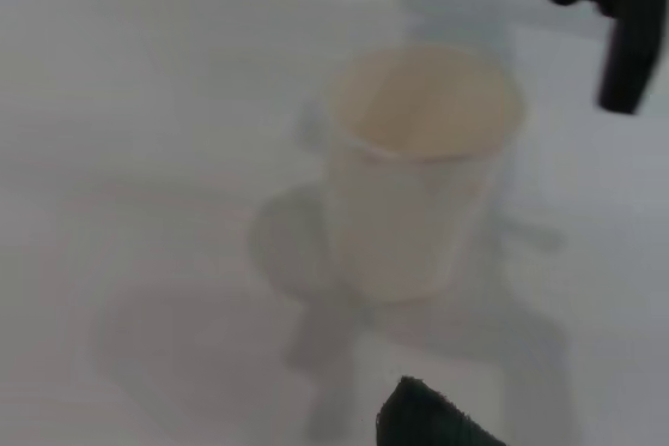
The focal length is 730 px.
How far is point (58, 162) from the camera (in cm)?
34.6
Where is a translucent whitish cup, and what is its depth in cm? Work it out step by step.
Location: (423, 116)
Edge pixels: (346, 282), (450, 47)
Size in the image = sqrt((450 - 346)^2 + (282 - 47)^2) = 257 px
Actual size: about 9.9 cm
Distance = focal length * actual size / size in the image = 730 * 9.9 / 257 = 28.1 cm
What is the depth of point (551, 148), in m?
0.371
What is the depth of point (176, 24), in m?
0.449
